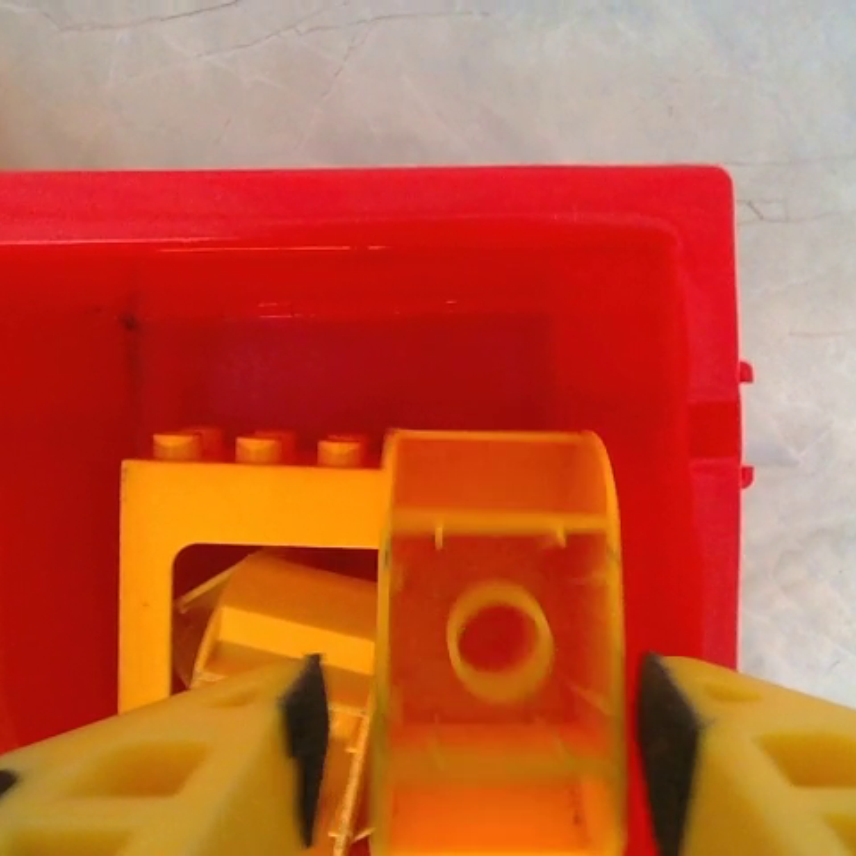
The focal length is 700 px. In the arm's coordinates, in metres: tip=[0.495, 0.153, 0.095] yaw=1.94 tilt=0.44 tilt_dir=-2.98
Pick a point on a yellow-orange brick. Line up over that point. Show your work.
Yellow-orange brick: pixel (500, 625)
Where the gripper would land: (474, 668)
Error right in the picture ≈ 0.004 m
Error up in the picture ≈ 0.006 m
Picture right, in the arm's axes = (cos(yaw), sin(yaw)) = (cos(1.94), sin(1.94)) = (-0.361, 0.933)
Picture up, in the arm's axes = (-sin(yaw), cos(yaw)) = (-0.933, -0.361)
Move = error right * picture right + error up * picture up = 0.004 * (-0.361, 0.933) + 0.006 * (-0.933, -0.361) = (-0.007, 0.002) m
Goal = tip + move = (0.495, 0.153) + (-0.007, 0.002) = (0.488, 0.155) m
Distance to move = sqrt((-0.007)^2 + 0.002^2) = 0.007 m
Already lined up (within 0.02 m)? 0.007 < 0.02, so yes
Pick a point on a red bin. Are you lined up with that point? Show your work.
Red bin: pixel (444, 234)
Where the gripper would land: (474, 668)
Error right in the picture ≈ -0.004 m
Error up in the picture ≈ 0.061 m
Picture right, in the arm's axes = (cos(yaw), sin(yaw)) = (cos(1.94), sin(1.94)) = (-0.361, 0.933)
Picture up, in the arm's axes = (-sin(yaw), cos(yaw)) = (-0.933, -0.361)
Move = error right * picture right + error up * picture up = -0.004 * (-0.361, 0.933) + 0.061 * (-0.933, -0.361) = (-0.055, -0.026) m
Goal = tip + move = (0.495, 0.153) + (-0.055, -0.026) = (0.440, 0.127) m
Distance to move = sqrt((-0.055)^2 + (-0.026)^2) = 0.061 m
Lined up (within 0.02 m)? 0.061 >= 0.02, so no
